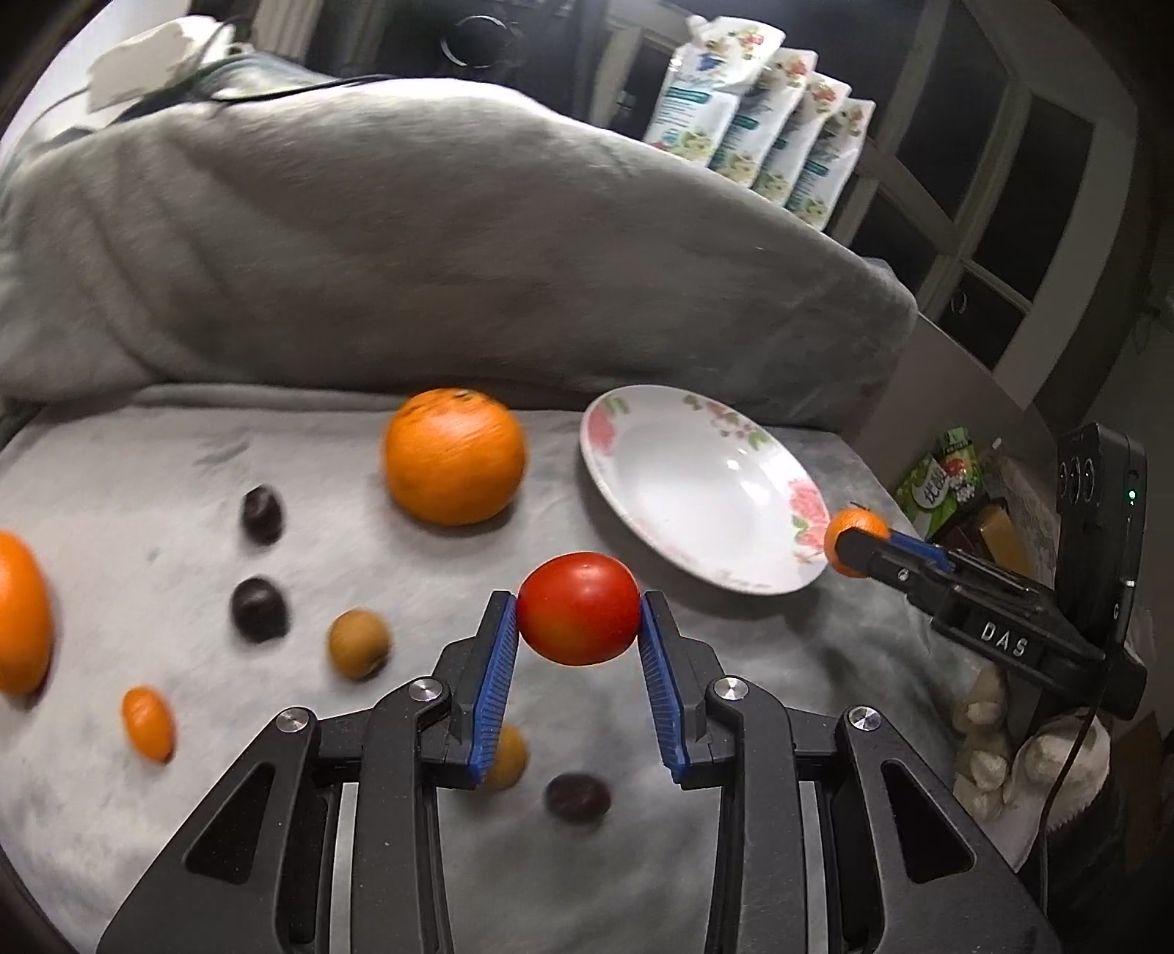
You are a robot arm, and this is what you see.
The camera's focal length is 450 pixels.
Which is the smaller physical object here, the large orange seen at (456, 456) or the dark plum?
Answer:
The dark plum.
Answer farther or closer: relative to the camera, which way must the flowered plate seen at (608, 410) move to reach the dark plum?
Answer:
Closer.
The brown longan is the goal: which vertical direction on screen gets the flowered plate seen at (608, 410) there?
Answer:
Down.
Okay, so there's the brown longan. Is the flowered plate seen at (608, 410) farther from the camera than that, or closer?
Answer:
Farther.
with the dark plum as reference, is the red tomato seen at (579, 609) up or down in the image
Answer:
Up.
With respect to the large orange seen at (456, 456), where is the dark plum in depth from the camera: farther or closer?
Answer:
Closer.
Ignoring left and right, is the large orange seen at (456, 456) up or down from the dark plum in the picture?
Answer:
Up.
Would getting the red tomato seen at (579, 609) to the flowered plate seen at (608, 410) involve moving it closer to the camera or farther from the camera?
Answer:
Farther.
